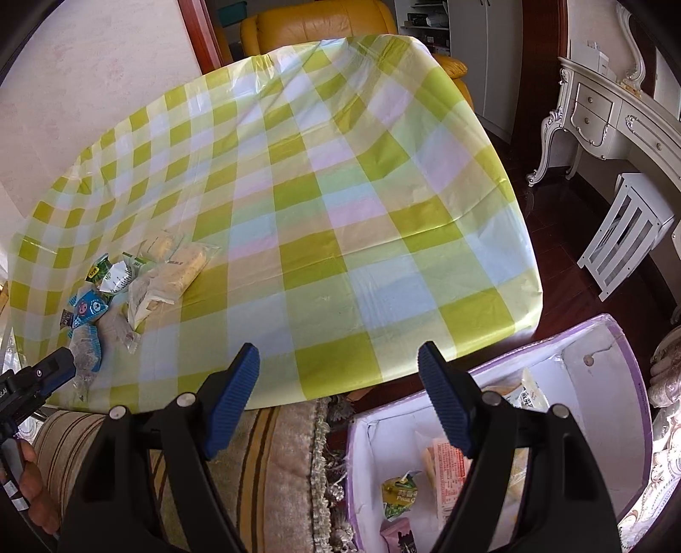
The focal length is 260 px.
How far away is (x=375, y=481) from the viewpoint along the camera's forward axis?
0.220 m

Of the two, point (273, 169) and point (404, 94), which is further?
point (273, 169)

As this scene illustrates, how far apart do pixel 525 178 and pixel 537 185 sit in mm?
92

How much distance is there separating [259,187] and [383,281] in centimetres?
21.6

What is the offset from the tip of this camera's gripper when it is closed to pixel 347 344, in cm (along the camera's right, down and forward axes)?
(0.5, 1.0, 5.5)

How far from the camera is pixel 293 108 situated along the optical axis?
390mm

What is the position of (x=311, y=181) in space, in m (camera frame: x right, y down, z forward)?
(-0.034, -0.119, 0.302)

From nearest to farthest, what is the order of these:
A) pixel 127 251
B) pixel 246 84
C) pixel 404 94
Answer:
pixel 404 94 < pixel 127 251 < pixel 246 84

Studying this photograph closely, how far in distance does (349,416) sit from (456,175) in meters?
0.239

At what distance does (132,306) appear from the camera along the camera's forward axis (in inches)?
9.00

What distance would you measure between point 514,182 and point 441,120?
4.372ft

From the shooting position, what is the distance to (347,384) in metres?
0.172

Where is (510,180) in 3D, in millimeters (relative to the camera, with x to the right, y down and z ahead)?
(960, -561, 1164)

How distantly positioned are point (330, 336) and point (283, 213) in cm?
15.6

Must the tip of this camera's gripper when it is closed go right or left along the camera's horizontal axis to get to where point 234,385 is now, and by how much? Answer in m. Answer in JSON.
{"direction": "left", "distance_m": 0.039}

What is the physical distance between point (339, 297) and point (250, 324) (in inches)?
3.03

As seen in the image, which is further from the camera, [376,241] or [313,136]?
[313,136]

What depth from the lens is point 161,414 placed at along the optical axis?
60 millimetres

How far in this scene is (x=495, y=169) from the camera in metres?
0.190

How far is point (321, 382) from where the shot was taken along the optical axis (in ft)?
0.565

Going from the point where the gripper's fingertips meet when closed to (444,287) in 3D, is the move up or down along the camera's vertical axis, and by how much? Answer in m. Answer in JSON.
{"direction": "up", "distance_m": 0.031}

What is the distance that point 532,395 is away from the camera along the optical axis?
21.1 cm

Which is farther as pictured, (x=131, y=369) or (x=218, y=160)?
(x=218, y=160)

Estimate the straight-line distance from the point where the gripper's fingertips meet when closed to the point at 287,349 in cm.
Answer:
7.4

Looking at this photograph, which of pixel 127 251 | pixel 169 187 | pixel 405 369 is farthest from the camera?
pixel 169 187

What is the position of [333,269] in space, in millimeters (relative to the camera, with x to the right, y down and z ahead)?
(-5, -9, 224)

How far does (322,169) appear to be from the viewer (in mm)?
311
